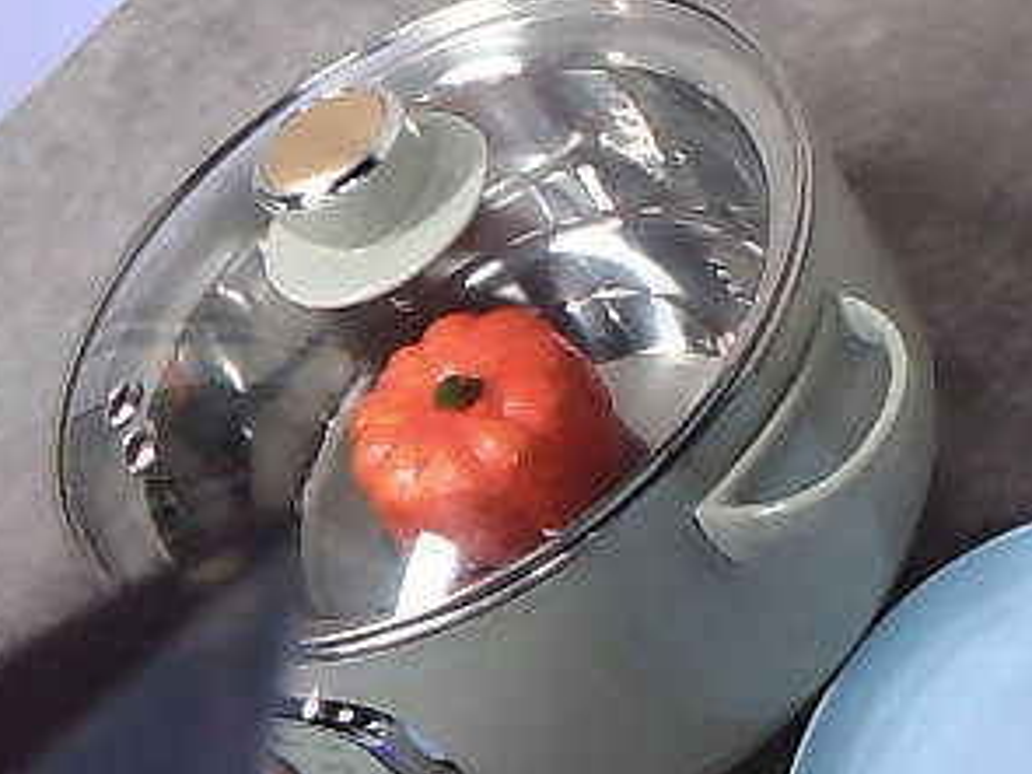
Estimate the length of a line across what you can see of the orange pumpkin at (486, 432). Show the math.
Physical span ≈ 7.4 cm
Edges: (376, 506), (589, 364)
Apparent span = √((589 − 376)² + (506 − 364)²) = 256 px
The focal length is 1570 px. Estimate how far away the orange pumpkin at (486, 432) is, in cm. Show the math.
Distance from the camera = focal length × physical span / apparent span = 1570 × 7.4 / 256 = 45.4 cm
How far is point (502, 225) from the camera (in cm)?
55.3
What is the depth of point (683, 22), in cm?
48.5
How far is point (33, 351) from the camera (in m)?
0.744
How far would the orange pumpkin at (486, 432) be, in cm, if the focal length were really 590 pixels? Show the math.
Distance from the camera = focal length × physical span / apparent span = 590 × 7.4 / 256 = 17.1 cm
